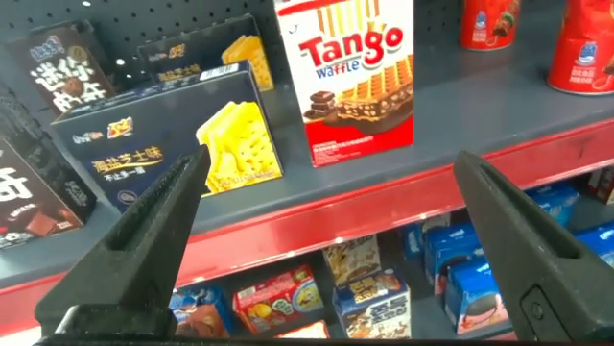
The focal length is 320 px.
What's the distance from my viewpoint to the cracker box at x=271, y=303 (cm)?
Looks like 58.8 cm.

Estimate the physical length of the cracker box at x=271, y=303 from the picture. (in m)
My estimate is 0.151 m.

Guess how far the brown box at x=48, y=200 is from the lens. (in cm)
28.8 cm or so.

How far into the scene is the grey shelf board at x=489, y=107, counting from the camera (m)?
0.335 m from the camera.

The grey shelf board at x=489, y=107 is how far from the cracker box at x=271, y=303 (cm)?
Roughly 47.2 cm.

